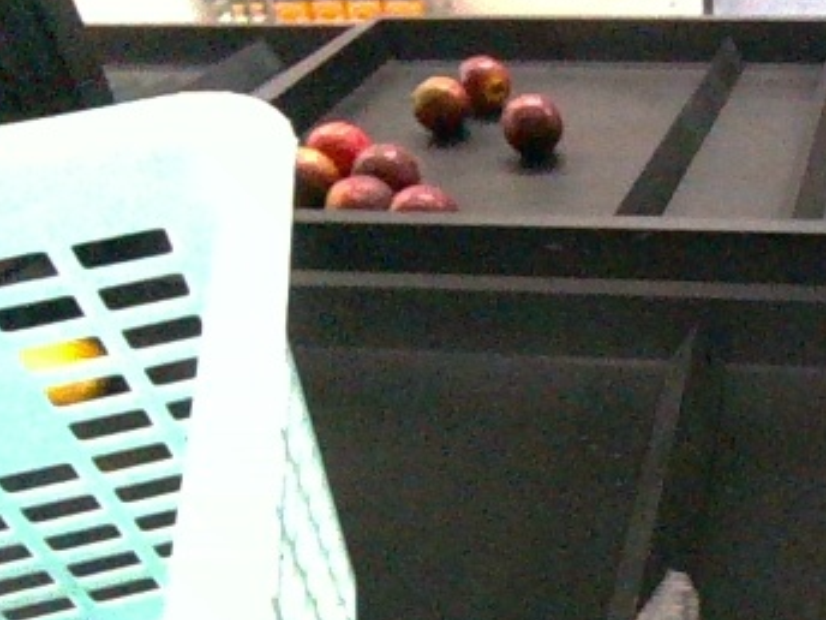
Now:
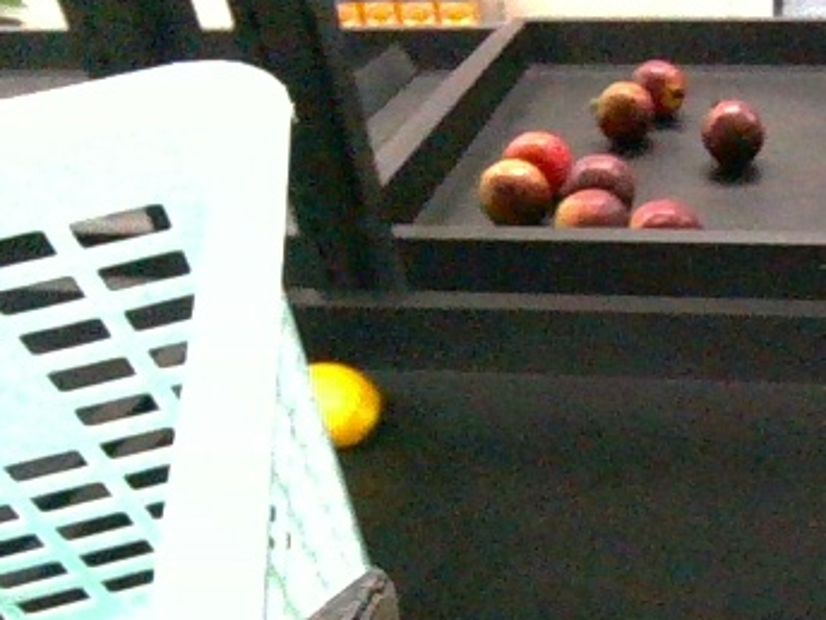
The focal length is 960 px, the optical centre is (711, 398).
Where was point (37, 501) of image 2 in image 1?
[27, 511]
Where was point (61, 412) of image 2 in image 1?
[54, 426]
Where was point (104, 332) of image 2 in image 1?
[101, 350]
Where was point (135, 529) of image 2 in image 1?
[123, 541]
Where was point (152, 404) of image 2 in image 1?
[145, 421]
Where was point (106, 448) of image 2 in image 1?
[98, 462]
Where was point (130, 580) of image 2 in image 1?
[118, 590]
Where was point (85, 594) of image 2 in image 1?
[70, 603]
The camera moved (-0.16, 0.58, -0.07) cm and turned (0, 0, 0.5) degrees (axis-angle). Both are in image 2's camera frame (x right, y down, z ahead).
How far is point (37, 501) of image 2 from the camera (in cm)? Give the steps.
In image 1: (27, 511)
Lens distortion: too large to triangulate
Depth by eye ~ 34.3 cm
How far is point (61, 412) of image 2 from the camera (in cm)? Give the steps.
In image 1: (54, 426)
Lens distortion: too large to triangulate
Depth by eye ~ 30.6 cm
